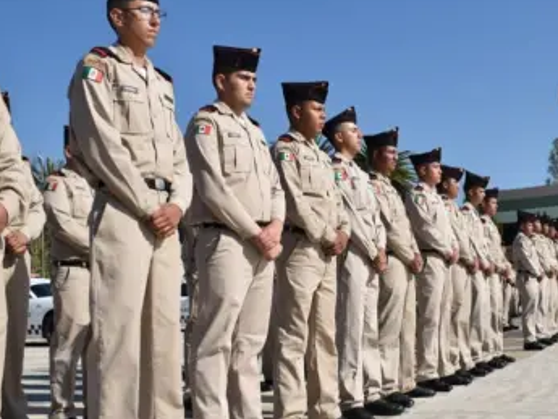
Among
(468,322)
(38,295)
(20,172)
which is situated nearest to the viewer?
(20,172)

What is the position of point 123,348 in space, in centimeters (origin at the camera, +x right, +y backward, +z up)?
(-63, -321, -57)

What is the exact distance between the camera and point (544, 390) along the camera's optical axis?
5.82 meters

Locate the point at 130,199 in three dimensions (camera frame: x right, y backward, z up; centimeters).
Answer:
(-61, -324, 4)

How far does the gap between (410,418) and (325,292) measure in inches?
41.9

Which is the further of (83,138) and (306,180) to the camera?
(306,180)

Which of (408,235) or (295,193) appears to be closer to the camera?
(295,193)

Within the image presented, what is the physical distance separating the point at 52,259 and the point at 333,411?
2.46m

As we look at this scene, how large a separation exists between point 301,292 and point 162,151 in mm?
1554

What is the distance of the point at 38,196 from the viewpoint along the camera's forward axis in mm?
6145

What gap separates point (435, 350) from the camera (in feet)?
22.0

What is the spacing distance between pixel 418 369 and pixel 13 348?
3.38 meters

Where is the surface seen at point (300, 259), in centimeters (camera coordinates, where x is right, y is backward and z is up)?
(13, -477, -31)

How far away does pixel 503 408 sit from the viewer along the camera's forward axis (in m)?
5.12

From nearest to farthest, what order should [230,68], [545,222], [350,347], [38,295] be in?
[230,68] → [350,347] → [545,222] → [38,295]

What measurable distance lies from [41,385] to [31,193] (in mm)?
3868

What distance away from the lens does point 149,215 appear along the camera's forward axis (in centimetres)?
326

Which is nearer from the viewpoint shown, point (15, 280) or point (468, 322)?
point (15, 280)

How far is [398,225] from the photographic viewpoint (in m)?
6.08

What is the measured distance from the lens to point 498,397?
18.7 feet

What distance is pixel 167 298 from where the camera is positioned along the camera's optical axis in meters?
3.38

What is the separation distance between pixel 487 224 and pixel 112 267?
6.98m

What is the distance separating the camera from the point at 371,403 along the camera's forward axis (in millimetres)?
5468
